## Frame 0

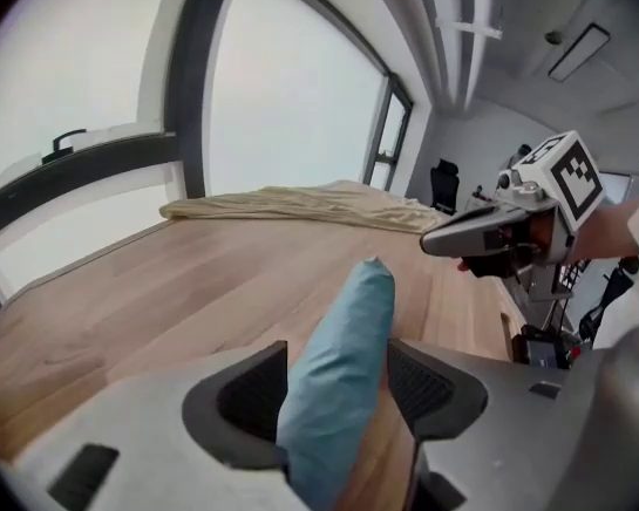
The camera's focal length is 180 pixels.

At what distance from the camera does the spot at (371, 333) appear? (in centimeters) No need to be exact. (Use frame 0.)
13
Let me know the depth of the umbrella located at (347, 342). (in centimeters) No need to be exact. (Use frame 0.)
12
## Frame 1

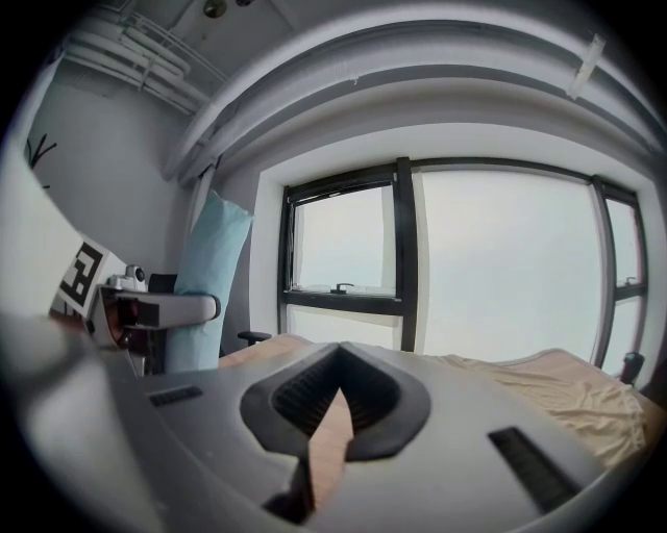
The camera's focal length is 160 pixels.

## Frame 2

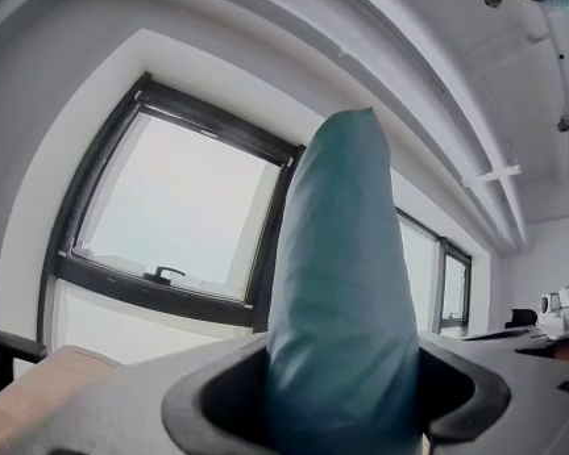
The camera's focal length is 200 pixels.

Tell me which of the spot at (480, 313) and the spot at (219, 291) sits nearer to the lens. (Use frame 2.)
spot at (219, 291)
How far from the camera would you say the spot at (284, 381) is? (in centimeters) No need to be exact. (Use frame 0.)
8
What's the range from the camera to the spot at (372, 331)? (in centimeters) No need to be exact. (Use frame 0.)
13
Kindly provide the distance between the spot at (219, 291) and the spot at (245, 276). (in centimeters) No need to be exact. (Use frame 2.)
14
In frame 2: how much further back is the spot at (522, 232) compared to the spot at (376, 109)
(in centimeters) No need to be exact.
34
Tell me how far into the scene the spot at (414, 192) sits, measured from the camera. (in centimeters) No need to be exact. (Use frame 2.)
112
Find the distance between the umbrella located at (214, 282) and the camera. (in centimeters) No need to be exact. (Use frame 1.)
14
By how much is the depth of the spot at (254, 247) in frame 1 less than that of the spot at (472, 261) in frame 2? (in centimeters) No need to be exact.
90
